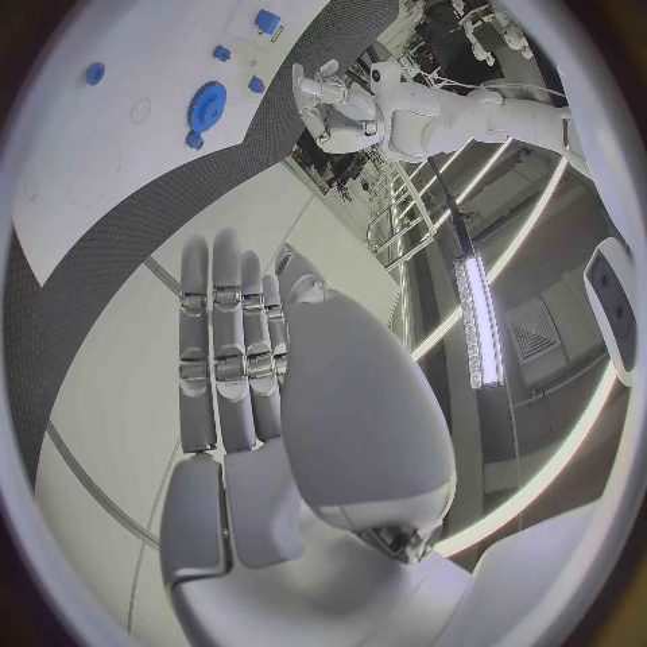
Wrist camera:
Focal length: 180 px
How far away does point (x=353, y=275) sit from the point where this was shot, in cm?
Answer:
142.7
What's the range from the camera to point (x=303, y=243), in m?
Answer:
1.194
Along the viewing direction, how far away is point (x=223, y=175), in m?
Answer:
0.300
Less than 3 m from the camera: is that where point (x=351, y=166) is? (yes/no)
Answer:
yes
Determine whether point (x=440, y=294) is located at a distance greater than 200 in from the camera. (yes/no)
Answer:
no
